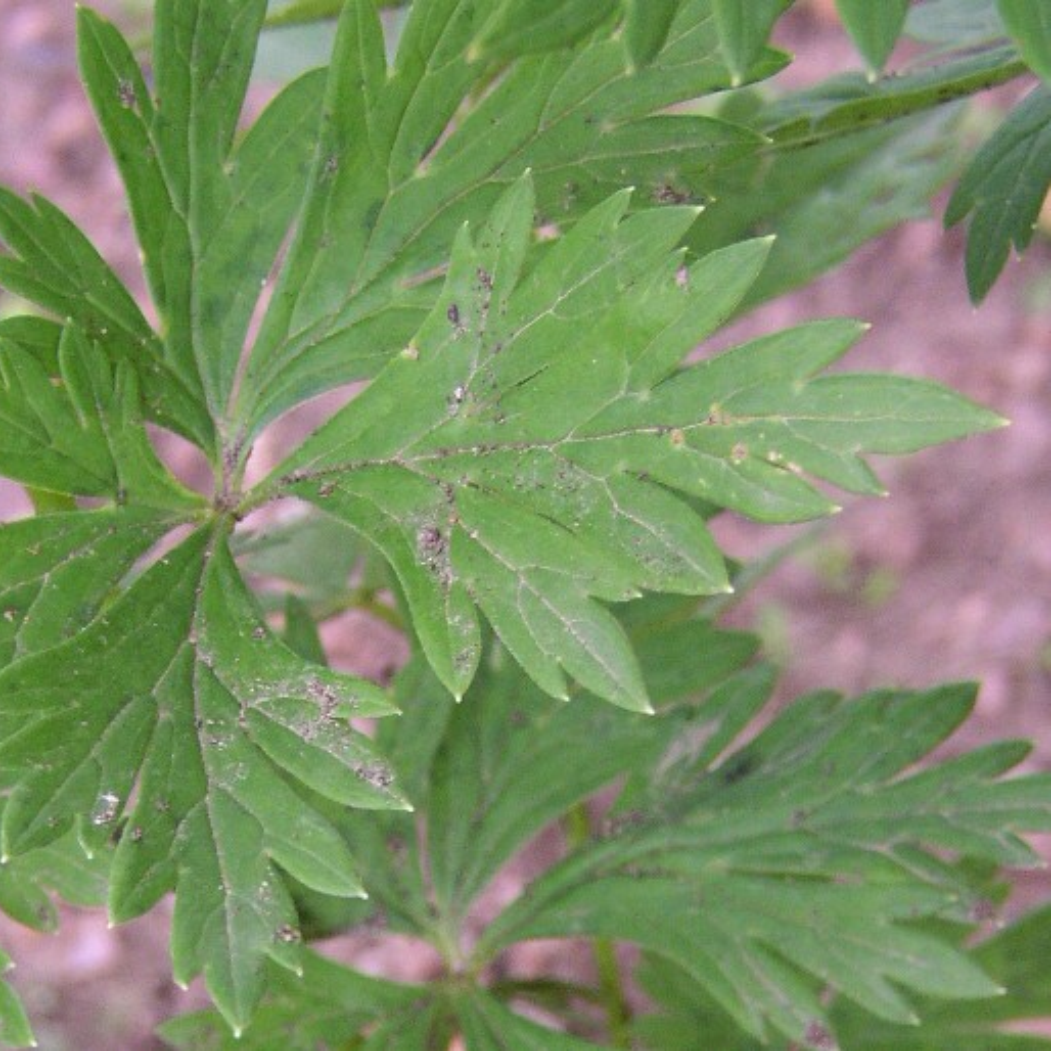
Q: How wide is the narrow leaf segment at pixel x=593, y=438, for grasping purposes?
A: Just about 0.046 m.
